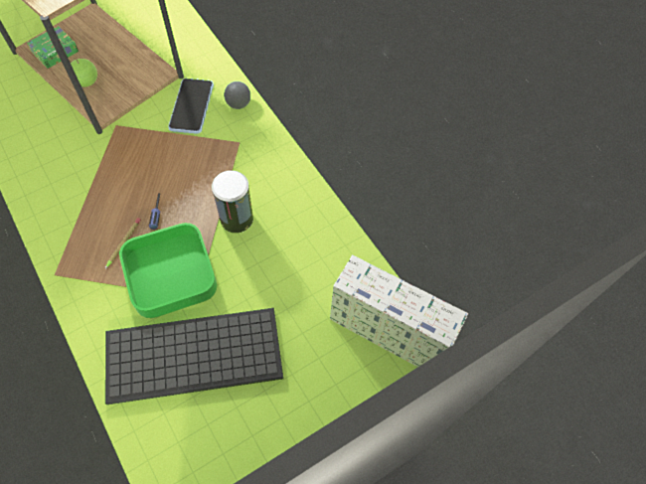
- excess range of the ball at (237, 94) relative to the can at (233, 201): 20.6 centimetres
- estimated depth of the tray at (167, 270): 106.5 centimetres
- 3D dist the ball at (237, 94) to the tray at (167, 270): 41.1 centimetres
